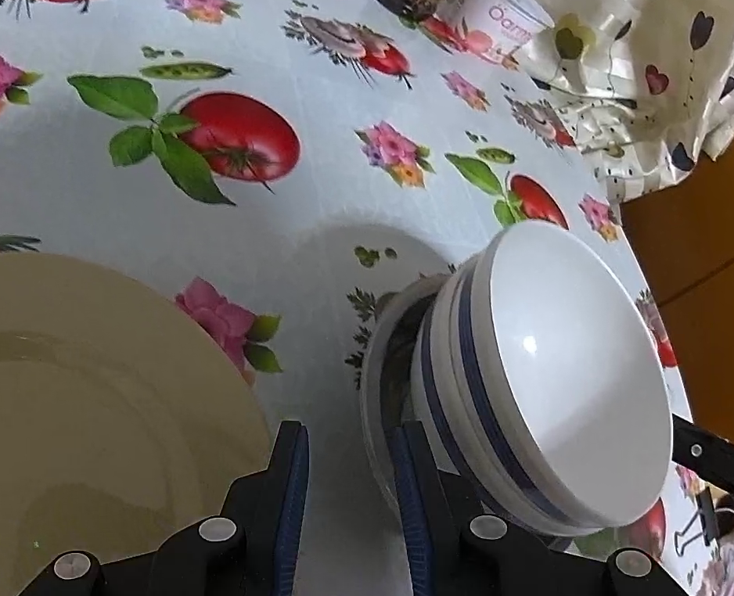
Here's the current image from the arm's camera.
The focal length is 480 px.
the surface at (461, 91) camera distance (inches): 15.9
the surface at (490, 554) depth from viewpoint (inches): 2.8
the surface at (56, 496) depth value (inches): 4.3
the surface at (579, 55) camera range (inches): 23.5
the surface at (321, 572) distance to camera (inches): 6.1
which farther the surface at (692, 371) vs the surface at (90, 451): surface at (692, 371)
